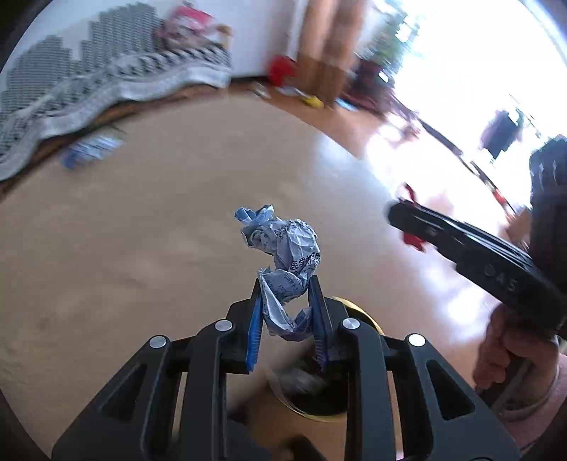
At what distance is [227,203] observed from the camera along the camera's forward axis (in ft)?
0.856

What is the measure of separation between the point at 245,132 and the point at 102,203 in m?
0.277

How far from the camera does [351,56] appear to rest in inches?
56.73

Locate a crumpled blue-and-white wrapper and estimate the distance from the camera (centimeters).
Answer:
(284, 248), 12.0 centimeters

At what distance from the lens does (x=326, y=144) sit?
1.341 feet

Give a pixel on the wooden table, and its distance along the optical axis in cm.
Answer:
(142, 231), 21.1 cm

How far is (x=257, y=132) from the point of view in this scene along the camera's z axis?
0.383m

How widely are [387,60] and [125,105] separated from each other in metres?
2.538

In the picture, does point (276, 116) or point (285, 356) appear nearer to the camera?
point (285, 356)

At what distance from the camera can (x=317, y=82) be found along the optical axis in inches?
68.93

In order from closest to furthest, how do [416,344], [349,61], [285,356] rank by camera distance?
[416,344] < [285,356] < [349,61]

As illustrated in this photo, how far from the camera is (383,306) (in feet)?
0.761

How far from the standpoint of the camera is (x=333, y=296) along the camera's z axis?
215 mm

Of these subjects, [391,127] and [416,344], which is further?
[391,127]

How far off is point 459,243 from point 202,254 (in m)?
0.226

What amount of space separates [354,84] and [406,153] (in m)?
1.013

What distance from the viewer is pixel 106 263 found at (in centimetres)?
17.6

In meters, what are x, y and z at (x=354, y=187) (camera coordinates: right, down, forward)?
(0.114, -0.070, 0.339)

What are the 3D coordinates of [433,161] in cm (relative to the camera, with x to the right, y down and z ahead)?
(158.4, -74.0, 185.4)
